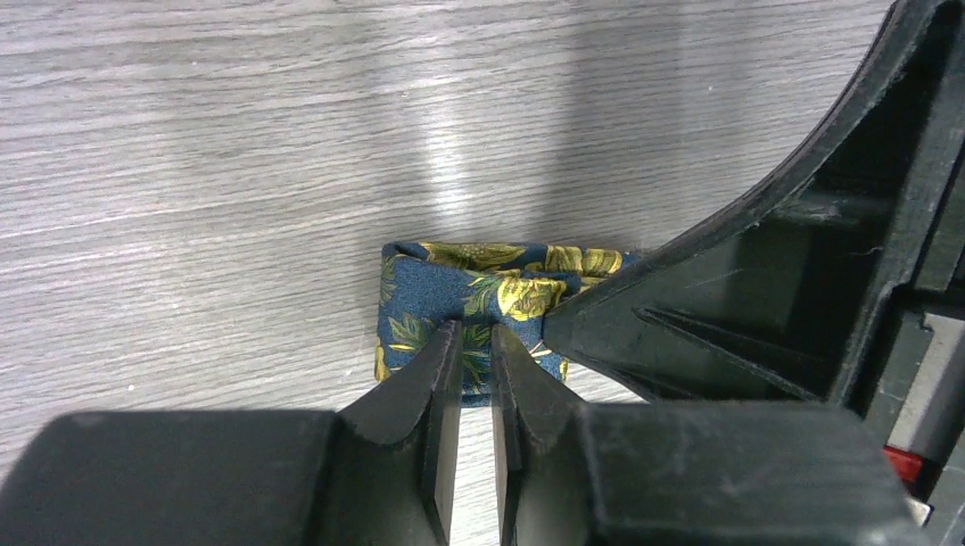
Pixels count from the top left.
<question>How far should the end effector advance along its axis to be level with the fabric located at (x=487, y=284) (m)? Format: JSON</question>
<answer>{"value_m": 0.009}</answer>
